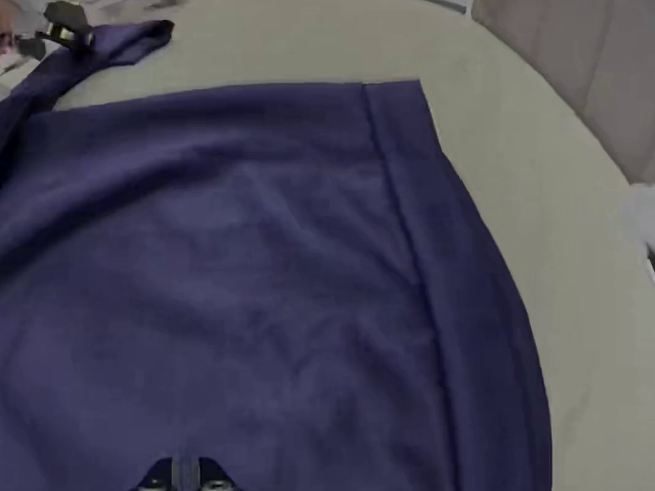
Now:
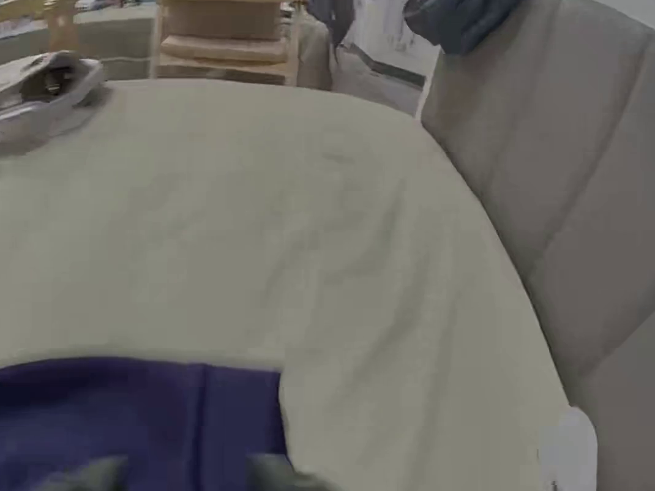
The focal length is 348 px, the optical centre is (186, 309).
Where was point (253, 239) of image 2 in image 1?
[367, 54]
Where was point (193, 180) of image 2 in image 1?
[303, 29]
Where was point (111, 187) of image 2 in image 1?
[234, 33]
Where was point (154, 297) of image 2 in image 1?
[306, 75]
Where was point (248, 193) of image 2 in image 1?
[351, 36]
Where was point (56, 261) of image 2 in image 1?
[208, 65]
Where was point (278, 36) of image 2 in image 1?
out of view
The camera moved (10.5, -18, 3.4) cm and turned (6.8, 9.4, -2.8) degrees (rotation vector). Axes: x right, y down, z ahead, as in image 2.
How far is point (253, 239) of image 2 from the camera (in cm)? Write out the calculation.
In image 1: (367, 54)
Lens distortion: too large to triangulate
Depth by eye ≈ 32.7 cm
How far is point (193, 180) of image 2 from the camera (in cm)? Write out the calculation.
In image 1: (303, 29)
Lens distortion: too large to triangulate
Depth by eye ≈ 38.8 cm
